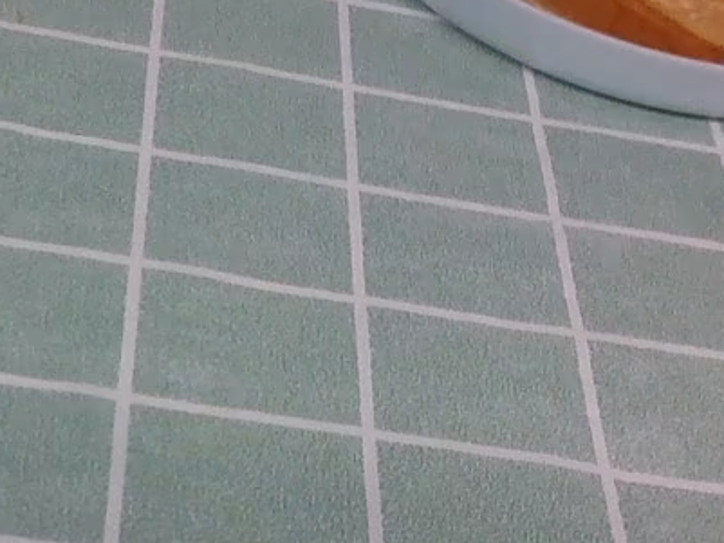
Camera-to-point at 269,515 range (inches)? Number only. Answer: 11.0
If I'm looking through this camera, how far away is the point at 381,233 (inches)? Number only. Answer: 13.9
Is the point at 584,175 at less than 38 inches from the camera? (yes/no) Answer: yes
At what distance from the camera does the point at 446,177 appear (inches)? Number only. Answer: 14.8
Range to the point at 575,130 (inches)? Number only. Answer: 16.0
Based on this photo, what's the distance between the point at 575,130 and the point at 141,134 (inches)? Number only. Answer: 4.3
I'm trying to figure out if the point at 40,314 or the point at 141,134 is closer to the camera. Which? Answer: point at 40,314
